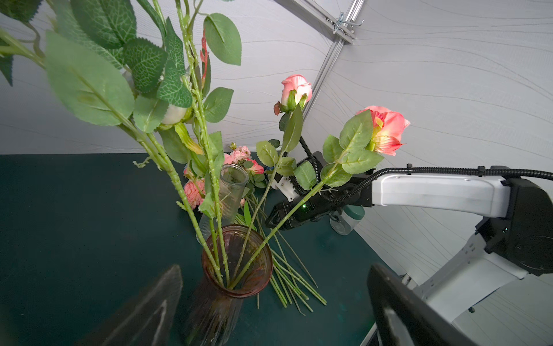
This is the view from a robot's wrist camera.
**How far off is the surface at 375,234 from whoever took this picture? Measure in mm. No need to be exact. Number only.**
774

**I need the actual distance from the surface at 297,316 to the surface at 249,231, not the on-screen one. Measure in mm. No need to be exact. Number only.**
281

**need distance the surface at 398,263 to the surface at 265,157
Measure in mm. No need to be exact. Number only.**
719

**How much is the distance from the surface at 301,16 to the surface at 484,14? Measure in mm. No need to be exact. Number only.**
505

